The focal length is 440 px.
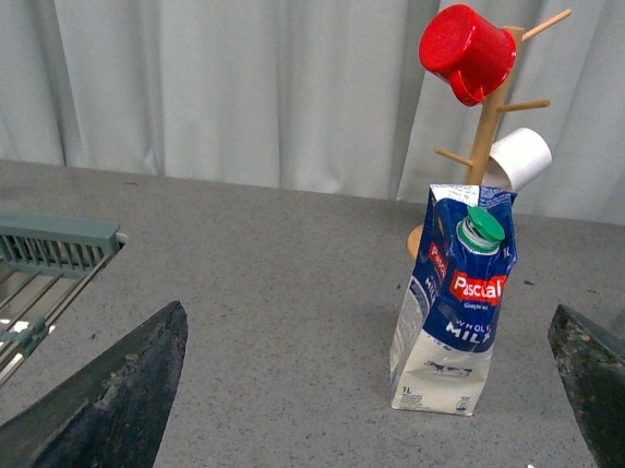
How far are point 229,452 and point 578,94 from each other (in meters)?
0.630

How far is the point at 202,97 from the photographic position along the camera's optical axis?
26.69 inches

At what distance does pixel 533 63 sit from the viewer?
1.865ft

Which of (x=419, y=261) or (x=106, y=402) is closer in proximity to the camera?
(x=106, y=402)

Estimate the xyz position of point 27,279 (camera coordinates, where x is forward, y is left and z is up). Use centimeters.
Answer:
(61.4, 39.7, -6.4)

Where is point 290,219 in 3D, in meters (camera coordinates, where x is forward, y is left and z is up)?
(0.660, 0.033, 0.021)

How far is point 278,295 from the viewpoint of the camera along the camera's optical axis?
517 mm

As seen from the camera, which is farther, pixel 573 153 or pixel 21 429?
pixel 573 153

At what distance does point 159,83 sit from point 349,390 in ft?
1.778

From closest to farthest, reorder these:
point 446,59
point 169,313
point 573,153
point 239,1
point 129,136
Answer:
point 169,313
point 446,59
point 239,1
point 573,153
point 129,136

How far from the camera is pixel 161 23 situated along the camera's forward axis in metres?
0.628

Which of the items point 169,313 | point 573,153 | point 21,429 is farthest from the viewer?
point 573,153

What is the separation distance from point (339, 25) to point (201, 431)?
521 mm

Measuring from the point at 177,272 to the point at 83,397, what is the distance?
1.626ft

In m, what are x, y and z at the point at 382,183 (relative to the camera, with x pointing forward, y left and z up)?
(0.709, -0.114, 0.082)

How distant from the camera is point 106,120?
0.715m

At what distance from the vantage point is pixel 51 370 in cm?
41.8

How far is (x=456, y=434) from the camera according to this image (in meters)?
0.376

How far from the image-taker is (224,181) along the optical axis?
75.2cm

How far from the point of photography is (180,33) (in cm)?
63.1

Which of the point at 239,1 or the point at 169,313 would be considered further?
the point at 239,1

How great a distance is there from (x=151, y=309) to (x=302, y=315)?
6.68 inches

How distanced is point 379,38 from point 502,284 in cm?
42.8
